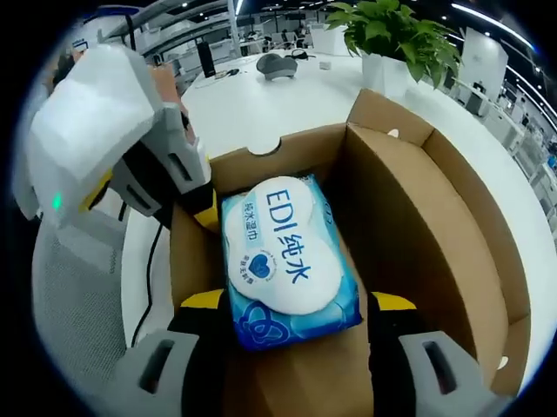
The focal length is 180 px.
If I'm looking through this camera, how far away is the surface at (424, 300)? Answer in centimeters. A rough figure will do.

That's 9 centimeters.

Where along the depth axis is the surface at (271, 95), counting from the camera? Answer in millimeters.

The depth is 403 millimeters.

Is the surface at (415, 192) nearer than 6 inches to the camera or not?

Yep.

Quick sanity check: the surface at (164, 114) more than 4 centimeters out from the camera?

Yep.

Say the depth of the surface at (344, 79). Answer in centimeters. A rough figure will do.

That's 48 centimeters.

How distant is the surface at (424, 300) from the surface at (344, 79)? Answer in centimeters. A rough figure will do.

approx 64 centimeters

